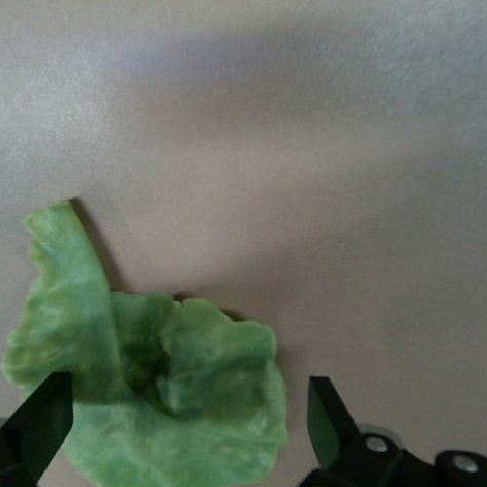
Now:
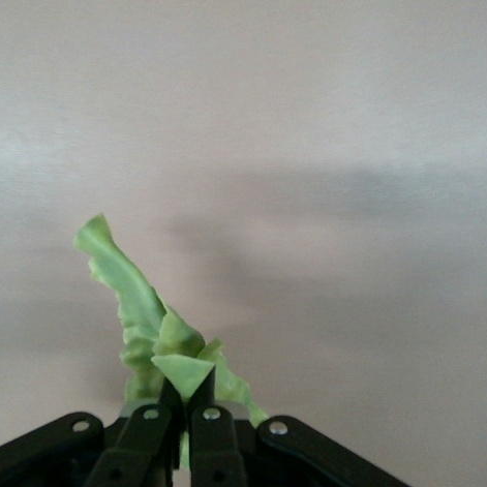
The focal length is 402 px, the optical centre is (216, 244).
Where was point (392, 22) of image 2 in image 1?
out of view
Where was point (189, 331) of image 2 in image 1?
moved
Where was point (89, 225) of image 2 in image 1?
moved
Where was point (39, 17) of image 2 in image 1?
out of view
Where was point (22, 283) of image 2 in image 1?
[133, 205]
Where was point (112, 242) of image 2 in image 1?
moved
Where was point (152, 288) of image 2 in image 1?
moved
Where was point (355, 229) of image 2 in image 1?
out of view
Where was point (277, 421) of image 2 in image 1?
on the gripper
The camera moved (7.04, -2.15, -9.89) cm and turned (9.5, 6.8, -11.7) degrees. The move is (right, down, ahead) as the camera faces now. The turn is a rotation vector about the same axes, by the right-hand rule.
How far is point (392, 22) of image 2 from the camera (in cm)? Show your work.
Same point in image 1: out of view, so can't triangulate
Depth ≈ 22.6 cm
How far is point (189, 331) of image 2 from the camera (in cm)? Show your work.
Same point in image 1: it moved, so can't triangulate
Depth ≈ 14.5 cm
